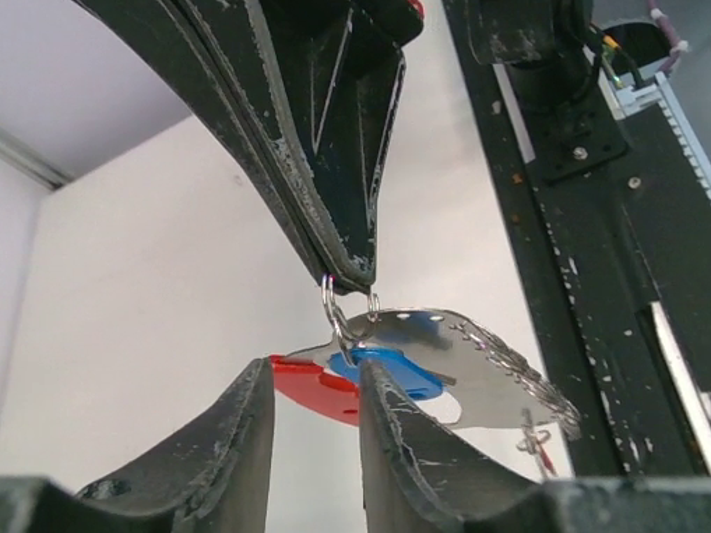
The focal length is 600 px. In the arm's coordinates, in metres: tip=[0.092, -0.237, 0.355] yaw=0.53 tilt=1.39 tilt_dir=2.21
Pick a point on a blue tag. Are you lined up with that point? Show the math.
Blue tag: pixel (423, 385)
Going straight down, the gripper lands at: (571, 525)
Offset right in the image ≈ 0.007 m, after correcting for the viewing angle (in raw pixels, the point is left of the landing spot)
Offset up in the image ≈ 0.013 m
Image right, in the arm's axes = (cos(yaw), sin(yaw)) = (cos(0.53), sin(0.53)) = (0.863, 0.506)
Image up, in the arm's axes = (-sin(yaw), cos(yaw)) = (-0.506, 0.863)
Move = offset right × image right + offset up × image up = 0.007 × (0.863, 0.506) + 0.013 × (-0.506, 0.863) = (-0.001, 0.015) m
New position = tip + move = (0.092, -0.237) + (-0.001, 0.015) = (0.091, -0.222) m
Distance to move = √((-0.001)² + 0.015²) = 0.015 m
Lined up (within 0.02 m)? 0.015 < 0.02, so yes
